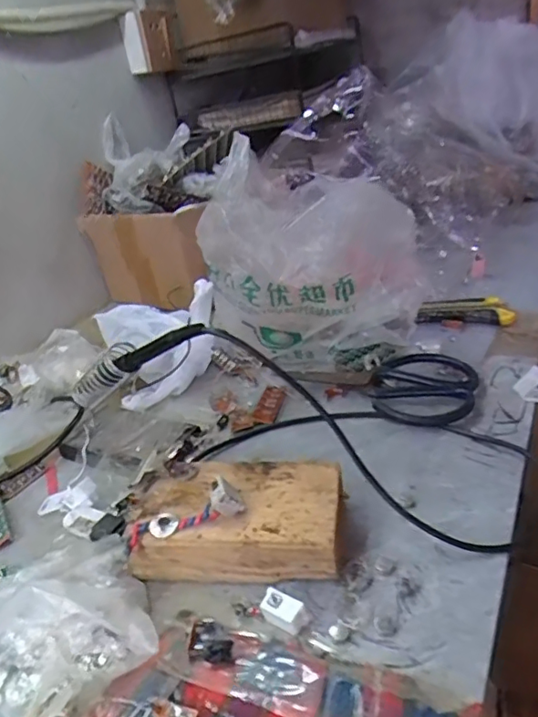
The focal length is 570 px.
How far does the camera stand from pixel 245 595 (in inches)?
14.84

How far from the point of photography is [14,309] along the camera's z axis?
29.61 inches

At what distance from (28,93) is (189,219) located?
24.8cm

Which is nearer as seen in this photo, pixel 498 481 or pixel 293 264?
pixel 498 481

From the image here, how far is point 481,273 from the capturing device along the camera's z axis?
0.780 m

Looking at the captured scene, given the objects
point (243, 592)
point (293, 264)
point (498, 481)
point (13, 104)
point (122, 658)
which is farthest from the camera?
point (13, 104)

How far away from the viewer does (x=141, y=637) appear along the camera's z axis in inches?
12.40

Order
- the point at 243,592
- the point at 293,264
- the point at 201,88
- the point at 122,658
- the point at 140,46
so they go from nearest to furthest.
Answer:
1. the point at 122,658
2. the point at 243,592
3. the point at 293,264
4. the point at 140,46
5. the point at 201,88

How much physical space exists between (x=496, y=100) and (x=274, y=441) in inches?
25.68

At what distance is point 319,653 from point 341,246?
1.035 feet

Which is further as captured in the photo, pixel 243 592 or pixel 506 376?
pixel 506 376

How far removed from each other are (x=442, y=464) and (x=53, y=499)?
12.79 inches

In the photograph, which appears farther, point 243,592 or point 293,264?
point 293,264

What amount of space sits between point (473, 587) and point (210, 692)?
0.171m

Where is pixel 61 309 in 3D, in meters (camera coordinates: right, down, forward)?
(-0.297, -0.070, 0.812)

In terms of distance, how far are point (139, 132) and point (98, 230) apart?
177 millimetres

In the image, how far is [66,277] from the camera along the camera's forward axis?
2.682 feet

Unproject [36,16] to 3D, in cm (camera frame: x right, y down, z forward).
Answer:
(-24.7, -36.4, 60.4)

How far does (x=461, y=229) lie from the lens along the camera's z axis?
864 millimetres

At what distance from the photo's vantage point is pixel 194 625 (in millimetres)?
350

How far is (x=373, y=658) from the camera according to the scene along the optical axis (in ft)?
1.069

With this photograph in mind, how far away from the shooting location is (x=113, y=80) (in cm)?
81.4

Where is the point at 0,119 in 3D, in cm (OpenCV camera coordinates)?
(-32.8, -29.1, 69.2)
